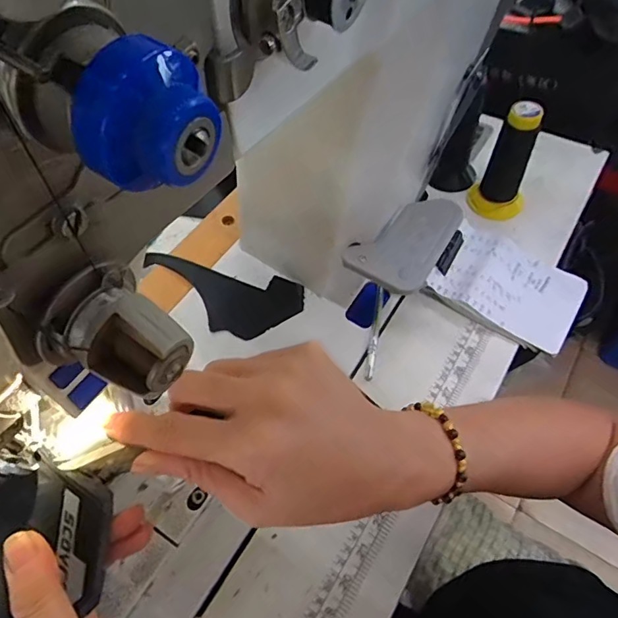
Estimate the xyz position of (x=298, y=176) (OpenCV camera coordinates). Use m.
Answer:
(-0.009, -0.106, 0.387)

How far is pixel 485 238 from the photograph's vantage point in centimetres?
54.4

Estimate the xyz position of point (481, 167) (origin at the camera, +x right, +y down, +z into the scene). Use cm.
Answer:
(22.1, -18.2, 61.7)

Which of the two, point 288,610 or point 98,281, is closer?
point 98,281

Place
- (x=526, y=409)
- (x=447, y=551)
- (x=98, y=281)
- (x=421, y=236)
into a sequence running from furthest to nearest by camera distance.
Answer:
(x=447, y=551), (x=421, y=236), (x=526, y=409), (x=98, y=281)

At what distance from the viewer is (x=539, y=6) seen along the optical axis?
66.2 cm

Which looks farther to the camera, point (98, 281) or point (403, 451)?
point (403, 451)

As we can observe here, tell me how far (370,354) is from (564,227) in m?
0.337

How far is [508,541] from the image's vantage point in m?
0.577

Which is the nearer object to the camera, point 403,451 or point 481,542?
point 403,451

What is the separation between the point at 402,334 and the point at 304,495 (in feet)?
0.986

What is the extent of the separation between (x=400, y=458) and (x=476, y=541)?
411 millimetres

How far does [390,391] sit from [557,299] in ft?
0.683

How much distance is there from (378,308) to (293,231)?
116mm

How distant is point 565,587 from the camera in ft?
1.655

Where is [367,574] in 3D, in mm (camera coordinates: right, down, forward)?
(44, 200, 363)

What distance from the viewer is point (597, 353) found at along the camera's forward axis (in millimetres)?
1485

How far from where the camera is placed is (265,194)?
1.400 ft

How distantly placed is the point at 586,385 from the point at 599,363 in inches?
3.60

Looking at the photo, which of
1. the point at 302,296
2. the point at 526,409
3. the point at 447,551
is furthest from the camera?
the point at 447,551

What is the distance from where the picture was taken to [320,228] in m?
0.428

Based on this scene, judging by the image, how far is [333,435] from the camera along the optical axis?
20.7 cm

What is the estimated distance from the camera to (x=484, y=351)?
1.543 ft
